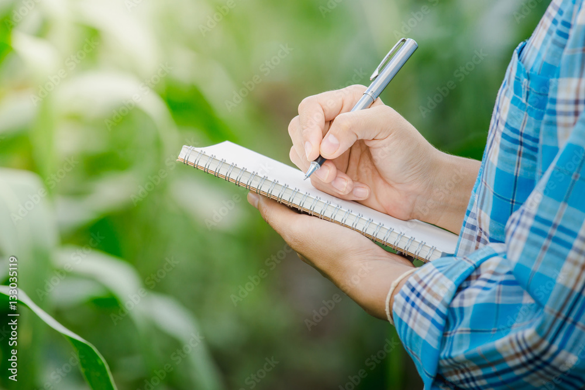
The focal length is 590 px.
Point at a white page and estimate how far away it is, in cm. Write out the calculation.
Position in the image: (305, 185)
Edge pixels: (183, 148), (455, 246)
Size in pixels = √((455 − 183)² + (246 − 148)²) = 289 px
Real size ≈ 21.2 cm
Depth = focal length × real size ÷ size in pixels = 590 × 21.2 ÷ 289 = 43.3 cm
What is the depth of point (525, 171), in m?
0.313
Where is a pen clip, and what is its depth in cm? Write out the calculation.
Position in the image: (386, 58)
Edge pixels: (370, 79), (403, 38)
Size in pixels = √((403 − 370)² + (79 − 38)²) = 53 px
Real size ≈ 4.1 cm
Depth = focal length × real size ÷ size in pixels = 590 × 4.1 ÷ 53 = 45.6 cm
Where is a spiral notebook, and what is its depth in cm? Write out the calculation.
Position in the image: (315, 199)
Edge pixels: (184, 148), (451, 253)
Size in pixels = √((451 − 184)² + (253 − 148)²) = 287 px
Real size ≈ 19.9 cm
Depth = focal length × real size ÷ size in pixels = 590 × 19.9 ÷ 287 = 40.9 cm
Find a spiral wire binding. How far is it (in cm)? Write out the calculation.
Position in the image: (304, 200)
Edge pixels: (186, 153), (432, 255)
Size in pixels = √((432 − 186)² + (255 − 153)²) = 266 px
Real size ≈ 18.3 cm
Depth = focal length × real size ÷ size in pixels = 590 × 18.3 ÷ 266 = 40.6 cm
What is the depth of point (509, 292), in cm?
29.1
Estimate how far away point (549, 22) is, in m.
0.301
